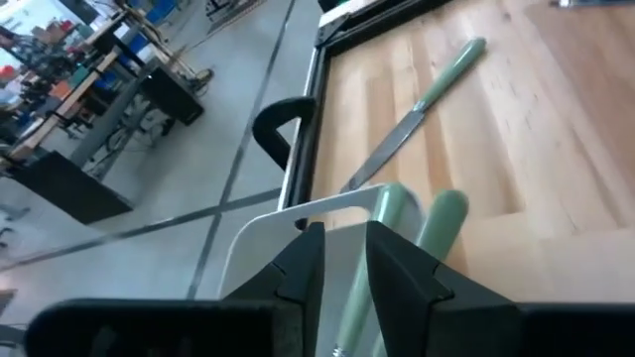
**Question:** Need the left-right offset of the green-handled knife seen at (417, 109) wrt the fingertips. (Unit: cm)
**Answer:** 8.9 to the right

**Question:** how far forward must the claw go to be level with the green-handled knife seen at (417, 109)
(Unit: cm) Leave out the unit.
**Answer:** 23.7

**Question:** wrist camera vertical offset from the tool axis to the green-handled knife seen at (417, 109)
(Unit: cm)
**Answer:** 1.2 up

